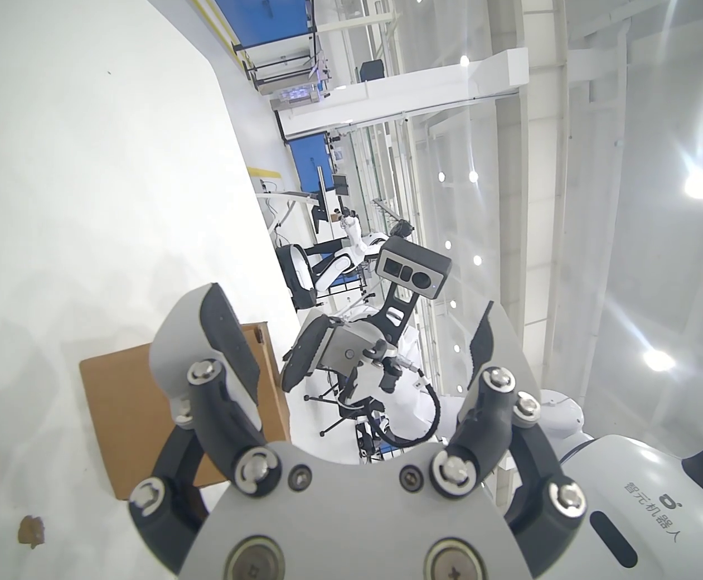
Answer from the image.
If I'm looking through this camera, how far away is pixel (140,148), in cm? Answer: 23.4 cm
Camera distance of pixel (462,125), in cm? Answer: 478.0 cm
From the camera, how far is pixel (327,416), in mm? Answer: 3439 mm
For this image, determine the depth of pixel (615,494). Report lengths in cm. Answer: 29.9 cm
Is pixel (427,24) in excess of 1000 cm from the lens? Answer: no
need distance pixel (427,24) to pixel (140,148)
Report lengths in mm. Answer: 6253 mm
